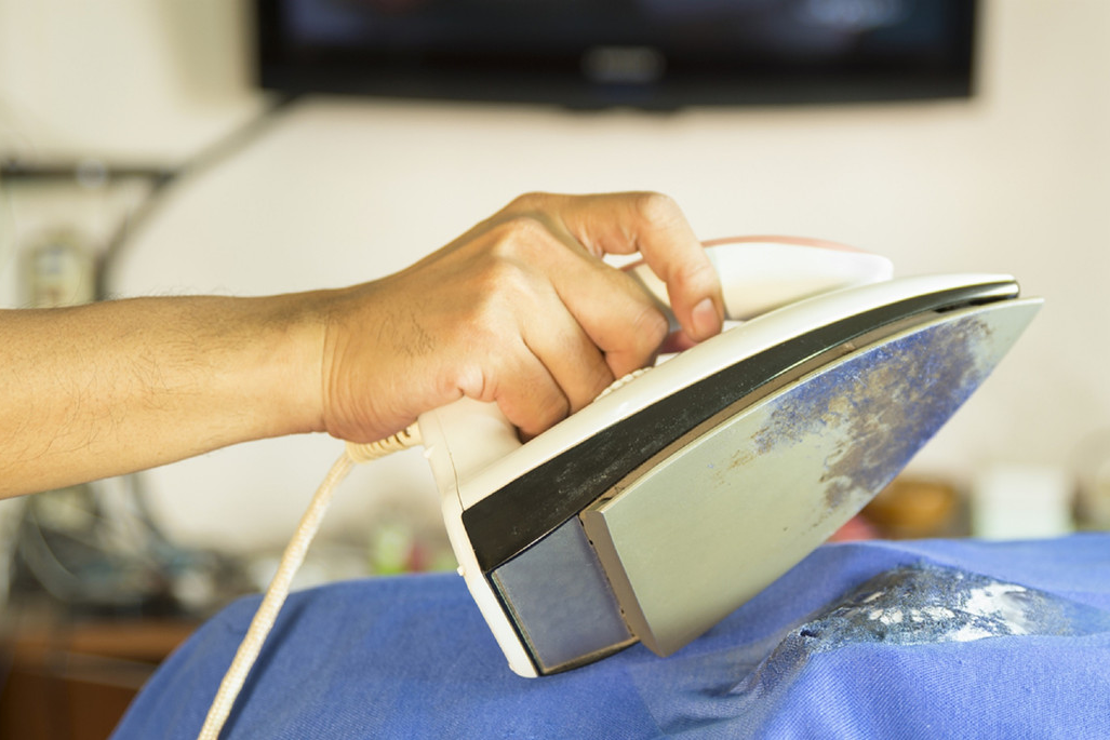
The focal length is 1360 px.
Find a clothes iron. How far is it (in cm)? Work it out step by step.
Location: (712, 454)
Endpoints: (475, 592), (1006, 277)
Apparent span = √((1006 − 475)² + (592 − 277)²) = 617 px
Real span ≈ 24.0 cm
Depth = focal length × real span ÷ apparent span = 1360 × 24.0 ÷ 617 = 52.9 cm
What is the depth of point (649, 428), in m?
0.520
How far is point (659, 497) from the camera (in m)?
0.498
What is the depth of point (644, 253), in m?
0.617
